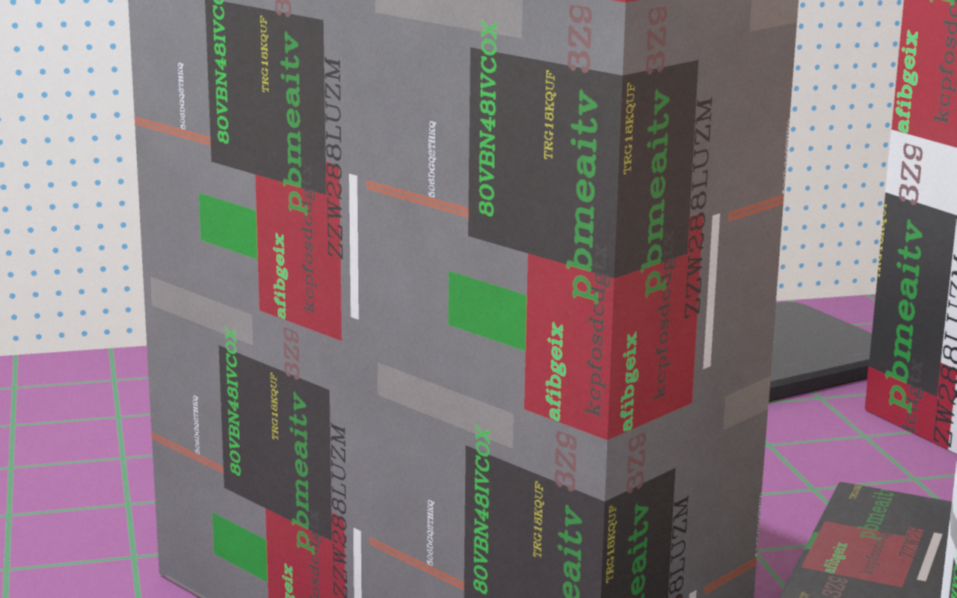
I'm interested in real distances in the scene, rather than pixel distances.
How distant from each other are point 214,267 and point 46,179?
1.838 ft

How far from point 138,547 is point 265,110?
0.17 meters

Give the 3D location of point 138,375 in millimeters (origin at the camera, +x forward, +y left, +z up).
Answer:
(652, 134, -30)

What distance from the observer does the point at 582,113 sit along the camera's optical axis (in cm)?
34.0

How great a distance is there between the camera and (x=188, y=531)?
0.48 meters

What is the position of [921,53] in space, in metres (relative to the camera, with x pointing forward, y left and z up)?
(0.574, -0.153, 0.085)

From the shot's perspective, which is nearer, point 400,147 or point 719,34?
point 719,34

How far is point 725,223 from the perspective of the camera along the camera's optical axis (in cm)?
36.9

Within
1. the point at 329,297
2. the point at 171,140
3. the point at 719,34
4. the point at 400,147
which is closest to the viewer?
the point at 719,34

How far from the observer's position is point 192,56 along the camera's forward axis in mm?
428

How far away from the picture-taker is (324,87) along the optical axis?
0.39m

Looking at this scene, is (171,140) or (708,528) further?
(171,140)

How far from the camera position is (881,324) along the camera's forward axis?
61.2 cm

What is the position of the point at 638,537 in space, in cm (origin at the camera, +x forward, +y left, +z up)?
(37.3, -3.6, -5.4)

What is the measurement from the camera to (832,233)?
110.6cm

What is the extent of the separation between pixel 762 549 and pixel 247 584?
0.534 ft

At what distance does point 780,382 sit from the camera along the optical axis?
0.63 metres

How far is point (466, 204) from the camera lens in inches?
14.56

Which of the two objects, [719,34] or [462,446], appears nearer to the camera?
[719,34]

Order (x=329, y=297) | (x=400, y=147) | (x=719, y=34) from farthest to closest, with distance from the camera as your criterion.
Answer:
(x=329, y=297) → (x=400, y=147) → (x=719, y=34)

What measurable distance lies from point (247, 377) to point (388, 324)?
62mm

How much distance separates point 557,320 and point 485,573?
72mm

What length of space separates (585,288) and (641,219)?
0.062 feet
